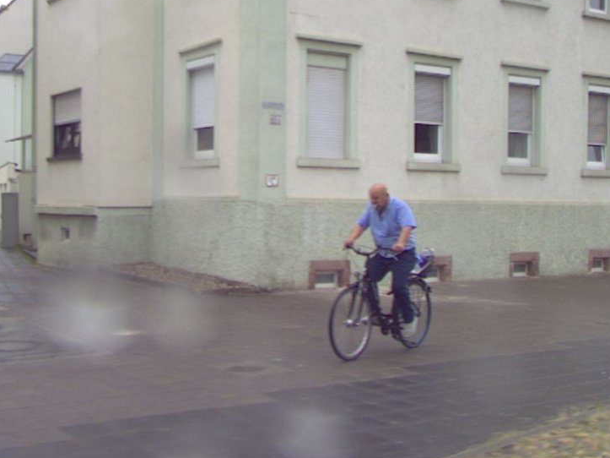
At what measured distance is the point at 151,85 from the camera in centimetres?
1667

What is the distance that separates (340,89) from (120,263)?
538cm

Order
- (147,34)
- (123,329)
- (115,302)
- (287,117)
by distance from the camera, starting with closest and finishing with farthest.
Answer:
(123,329) < (115,302) < (287,117) < (147,34)

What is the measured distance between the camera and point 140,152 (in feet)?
54.5

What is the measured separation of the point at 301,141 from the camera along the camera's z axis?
14.6m

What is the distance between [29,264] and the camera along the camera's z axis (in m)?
17.7

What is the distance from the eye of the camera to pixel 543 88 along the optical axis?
18655 mm

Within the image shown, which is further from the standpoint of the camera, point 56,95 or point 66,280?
point 56,95

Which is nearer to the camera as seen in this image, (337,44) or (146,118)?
(337,44)

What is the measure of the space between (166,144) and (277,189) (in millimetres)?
3371

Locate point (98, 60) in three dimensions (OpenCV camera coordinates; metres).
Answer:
(-4.06, -3.19, 15.99)

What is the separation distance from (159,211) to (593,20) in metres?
10.4

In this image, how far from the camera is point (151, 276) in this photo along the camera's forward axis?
14596 mm

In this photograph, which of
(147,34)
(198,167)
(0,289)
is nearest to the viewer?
(0,289)

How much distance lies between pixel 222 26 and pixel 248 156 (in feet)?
7.97

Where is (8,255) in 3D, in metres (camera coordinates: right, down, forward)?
(-7.44, 0.67, 20.18)

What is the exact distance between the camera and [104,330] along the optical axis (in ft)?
30.1

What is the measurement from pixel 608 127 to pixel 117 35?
37.0 ft

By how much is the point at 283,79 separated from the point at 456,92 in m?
4.28

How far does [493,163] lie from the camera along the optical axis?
1767 cm

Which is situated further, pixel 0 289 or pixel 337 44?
pixel 337 44

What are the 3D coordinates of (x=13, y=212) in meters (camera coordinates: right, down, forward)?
(-8.70, -0.44, 23.97)

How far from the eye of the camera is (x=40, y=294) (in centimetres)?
1227
